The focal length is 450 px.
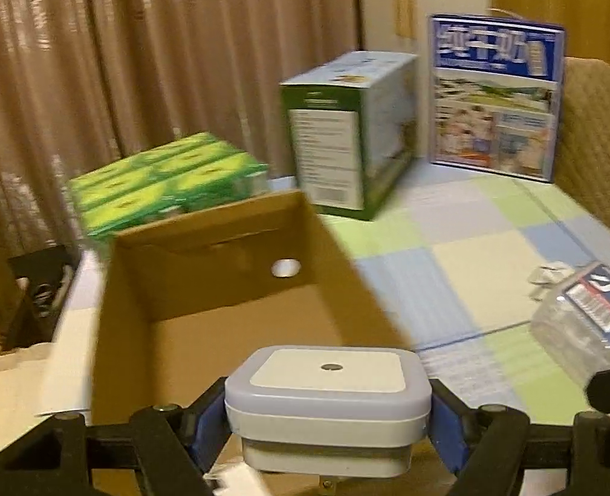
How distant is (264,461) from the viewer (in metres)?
0.12

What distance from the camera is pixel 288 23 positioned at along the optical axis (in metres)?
1.36

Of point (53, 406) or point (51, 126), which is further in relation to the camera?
point (51, 126)

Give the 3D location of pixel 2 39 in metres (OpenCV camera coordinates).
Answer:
(-1.065, -0.743, 1.197)

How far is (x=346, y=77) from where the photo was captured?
594mm

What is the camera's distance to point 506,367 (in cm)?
40.5

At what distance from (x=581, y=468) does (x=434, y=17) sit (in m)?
0.75

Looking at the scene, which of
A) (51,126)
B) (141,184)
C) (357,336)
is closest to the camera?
(357,336)

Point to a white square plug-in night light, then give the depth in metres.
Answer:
[327,397], 0.115 metres

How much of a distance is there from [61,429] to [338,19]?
1592 millimetres

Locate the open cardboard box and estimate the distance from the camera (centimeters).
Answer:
[198,316], 51.7 centimeters

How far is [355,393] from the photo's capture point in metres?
0.12

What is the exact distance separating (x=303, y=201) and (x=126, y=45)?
1155 millimetres

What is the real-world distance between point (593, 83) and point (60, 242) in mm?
1840

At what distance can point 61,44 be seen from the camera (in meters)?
1.27

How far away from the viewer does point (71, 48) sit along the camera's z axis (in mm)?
1287

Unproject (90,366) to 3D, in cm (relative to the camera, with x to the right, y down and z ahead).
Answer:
(-15.2, 8.1, 28.5)

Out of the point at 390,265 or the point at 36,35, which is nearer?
the point at 390,265

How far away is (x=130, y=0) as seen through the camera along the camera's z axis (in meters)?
1.24
